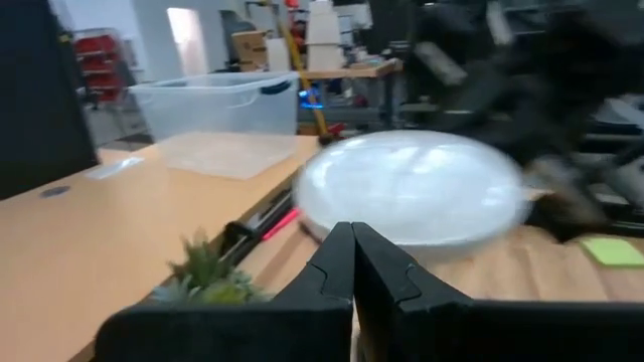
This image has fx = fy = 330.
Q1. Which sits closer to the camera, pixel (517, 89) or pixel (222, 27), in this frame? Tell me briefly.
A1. I'd say pixel (517, 89).

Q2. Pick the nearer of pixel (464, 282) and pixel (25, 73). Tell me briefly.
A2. Pixel (464, 282) is in front.

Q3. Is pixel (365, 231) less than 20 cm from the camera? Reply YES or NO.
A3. YES.

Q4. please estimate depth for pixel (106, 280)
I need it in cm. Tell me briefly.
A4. 54.7 cm or so.

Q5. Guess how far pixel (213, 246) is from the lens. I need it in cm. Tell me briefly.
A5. Maybe 62.8 cm.

